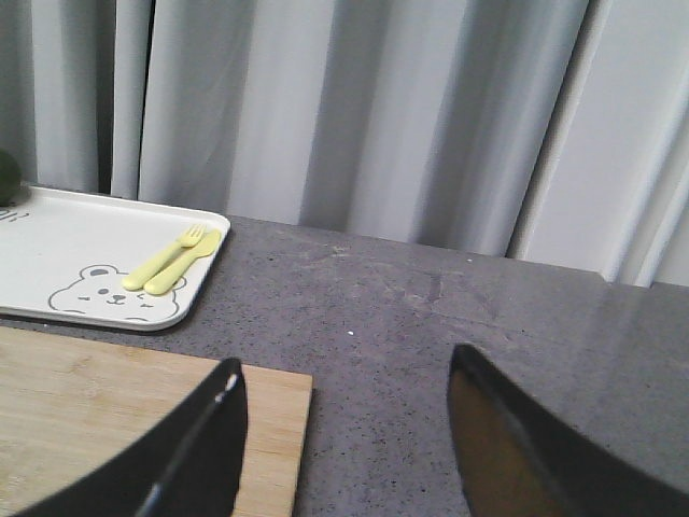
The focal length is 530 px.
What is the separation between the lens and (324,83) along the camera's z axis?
0.670 m

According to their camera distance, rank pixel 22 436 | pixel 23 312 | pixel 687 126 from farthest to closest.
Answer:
pixel 687 126
pixel 23 312
pixel 22 436

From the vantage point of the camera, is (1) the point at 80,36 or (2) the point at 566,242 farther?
(2) the point at 566,242

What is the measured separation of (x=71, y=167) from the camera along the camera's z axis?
0.720 m

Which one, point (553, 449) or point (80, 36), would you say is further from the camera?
point (80, 36)

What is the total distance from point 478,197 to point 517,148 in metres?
0.084

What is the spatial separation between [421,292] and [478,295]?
0.070m

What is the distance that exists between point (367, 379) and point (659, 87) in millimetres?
505

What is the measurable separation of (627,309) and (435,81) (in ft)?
1.204

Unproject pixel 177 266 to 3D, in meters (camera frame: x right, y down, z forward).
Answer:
(-0.173, 0.022, 0.561)

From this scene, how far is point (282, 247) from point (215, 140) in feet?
0.620

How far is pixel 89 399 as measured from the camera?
1.196 ft

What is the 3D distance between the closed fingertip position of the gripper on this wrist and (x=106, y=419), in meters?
0.294

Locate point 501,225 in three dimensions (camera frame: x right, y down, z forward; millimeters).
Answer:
(223, -28, 739)

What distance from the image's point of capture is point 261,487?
32.3 cm

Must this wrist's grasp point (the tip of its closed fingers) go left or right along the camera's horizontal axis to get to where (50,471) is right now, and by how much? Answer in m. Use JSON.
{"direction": "left", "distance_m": 0.172}

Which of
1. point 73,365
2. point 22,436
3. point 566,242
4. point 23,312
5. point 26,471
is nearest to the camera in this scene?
point 26,471

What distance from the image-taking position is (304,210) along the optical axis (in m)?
0.747

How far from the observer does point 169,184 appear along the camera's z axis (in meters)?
0.741

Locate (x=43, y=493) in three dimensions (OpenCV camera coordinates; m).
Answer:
(-0.166, 0.138, 0.297)

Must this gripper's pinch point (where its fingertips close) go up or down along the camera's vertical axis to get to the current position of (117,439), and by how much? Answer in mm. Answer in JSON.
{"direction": "down", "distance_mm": 90}

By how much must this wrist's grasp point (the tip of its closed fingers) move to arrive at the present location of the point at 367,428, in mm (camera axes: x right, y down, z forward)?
(17, 106, 286)

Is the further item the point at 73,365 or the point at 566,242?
the point at 566,242

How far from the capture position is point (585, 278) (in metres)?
0.718

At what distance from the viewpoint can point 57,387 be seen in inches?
14.57

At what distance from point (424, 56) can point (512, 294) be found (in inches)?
12.30

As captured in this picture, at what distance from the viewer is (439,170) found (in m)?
0.723
